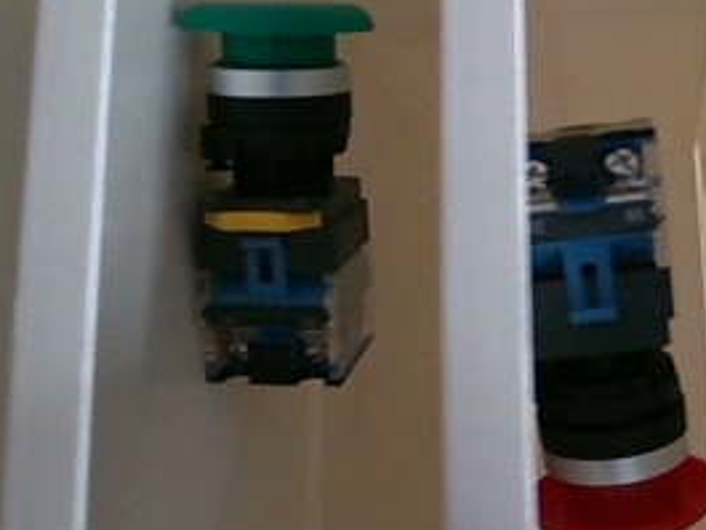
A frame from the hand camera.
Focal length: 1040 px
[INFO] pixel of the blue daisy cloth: no blue daisy cloth in this image
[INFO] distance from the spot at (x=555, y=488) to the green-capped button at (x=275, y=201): 3.2 in
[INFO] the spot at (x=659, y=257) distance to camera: 7.4 in
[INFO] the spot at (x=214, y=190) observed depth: 8.7 in
